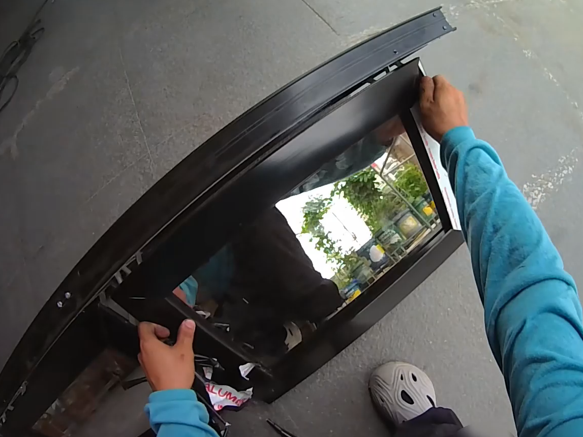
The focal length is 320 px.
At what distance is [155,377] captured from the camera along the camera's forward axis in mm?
333

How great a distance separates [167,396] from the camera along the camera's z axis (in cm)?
31.2

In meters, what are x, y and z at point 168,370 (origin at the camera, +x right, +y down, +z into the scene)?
(-0.160, 0.185, 0.339)

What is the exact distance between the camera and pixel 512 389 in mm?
178

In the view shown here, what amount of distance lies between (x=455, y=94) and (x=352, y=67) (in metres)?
0.169

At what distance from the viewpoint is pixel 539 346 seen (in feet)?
0.543

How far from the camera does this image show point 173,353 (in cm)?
35.5

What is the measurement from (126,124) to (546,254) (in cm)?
95.5

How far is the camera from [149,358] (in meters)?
0.346

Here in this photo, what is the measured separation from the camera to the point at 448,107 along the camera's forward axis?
1.188ft

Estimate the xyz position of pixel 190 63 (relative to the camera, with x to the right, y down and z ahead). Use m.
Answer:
(-0.305, -0.449, 0.803)

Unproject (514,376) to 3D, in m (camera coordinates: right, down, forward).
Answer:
(0.174, 0.126, 0.180)

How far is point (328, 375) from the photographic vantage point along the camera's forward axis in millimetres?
583

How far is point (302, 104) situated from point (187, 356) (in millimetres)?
333

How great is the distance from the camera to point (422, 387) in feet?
1.694

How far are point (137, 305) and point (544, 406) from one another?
1.558ft
